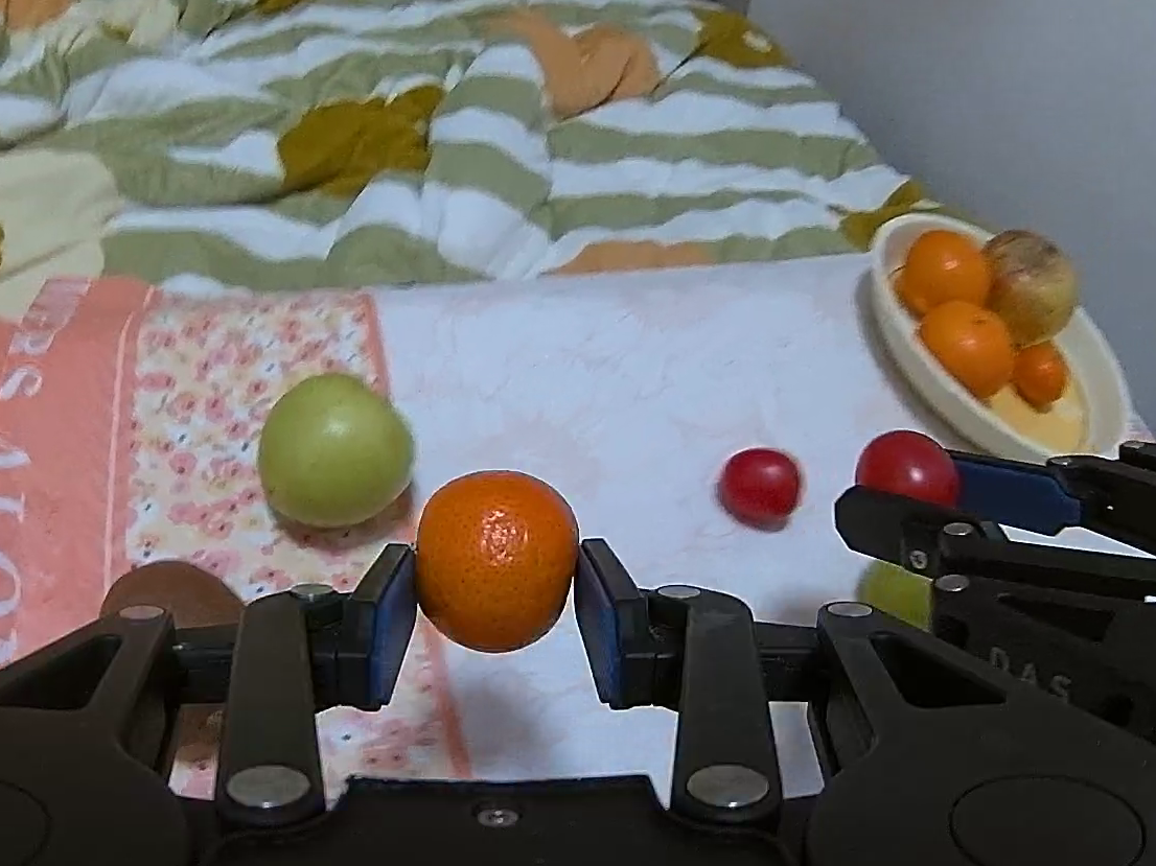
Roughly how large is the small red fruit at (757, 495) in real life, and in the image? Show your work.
Real size ≈ 3.1 cm
Edge pixels: (750, 524), (769, 448)
Size in the image = sqrt((769 - 750)^2 + (524 - 448)^2) = 78 px
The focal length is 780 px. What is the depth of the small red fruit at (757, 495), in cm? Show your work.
Depth = focal length * real size / size in the image = 780 * 3.1 / 78 = 31.0 cm
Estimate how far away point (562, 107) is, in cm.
84.9
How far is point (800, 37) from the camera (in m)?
1.22
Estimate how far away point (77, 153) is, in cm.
61.4
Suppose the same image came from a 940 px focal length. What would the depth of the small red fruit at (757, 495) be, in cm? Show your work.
Depth = focal length * real size / size in the image = 940 * 3.1 / 78 = 37.4 cm
